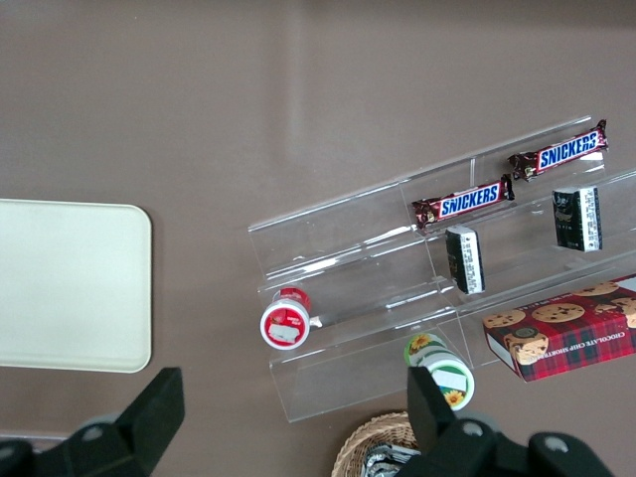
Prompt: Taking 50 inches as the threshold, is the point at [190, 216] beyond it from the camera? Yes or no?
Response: no

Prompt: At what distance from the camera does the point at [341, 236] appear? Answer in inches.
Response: 22.4

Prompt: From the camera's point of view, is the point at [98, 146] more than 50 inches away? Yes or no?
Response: no

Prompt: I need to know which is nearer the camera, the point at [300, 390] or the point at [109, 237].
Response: point at [300, 390]

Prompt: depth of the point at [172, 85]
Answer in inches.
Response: 21.9

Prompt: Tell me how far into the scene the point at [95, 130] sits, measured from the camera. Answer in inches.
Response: 22.3

